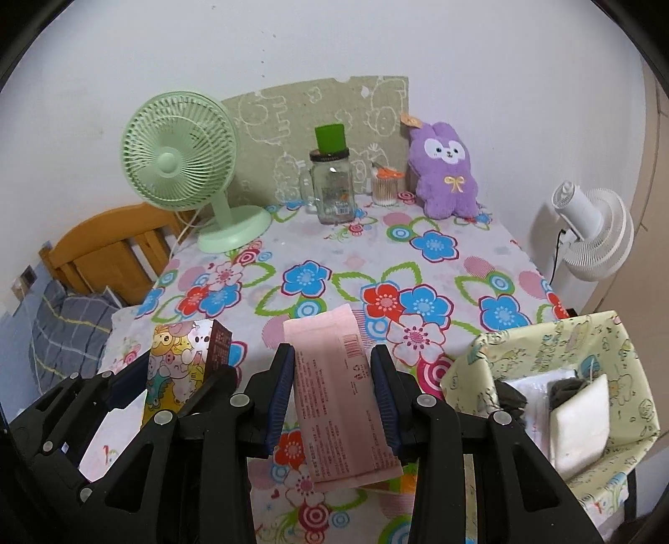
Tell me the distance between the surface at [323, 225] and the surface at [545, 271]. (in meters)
0.881 meters
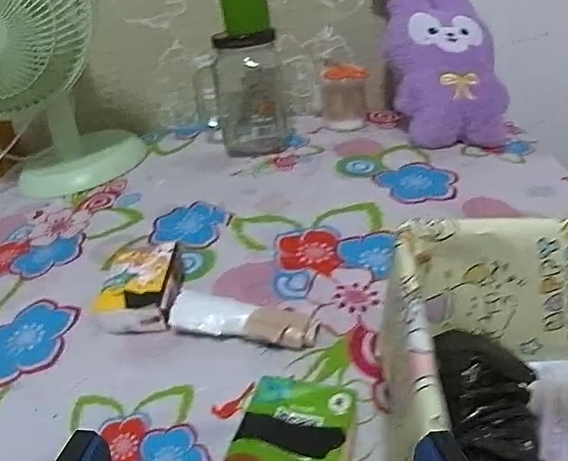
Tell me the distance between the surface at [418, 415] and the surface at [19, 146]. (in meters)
0.752 meters
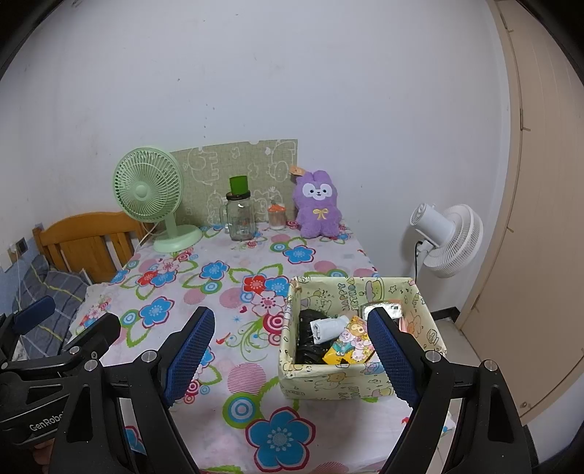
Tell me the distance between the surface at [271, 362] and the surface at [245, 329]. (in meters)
0.083 meters
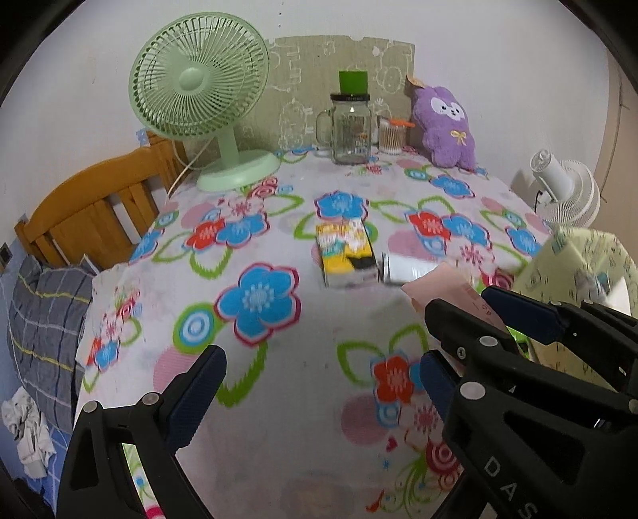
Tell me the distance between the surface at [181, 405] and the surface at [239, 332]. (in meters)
0.135 meters
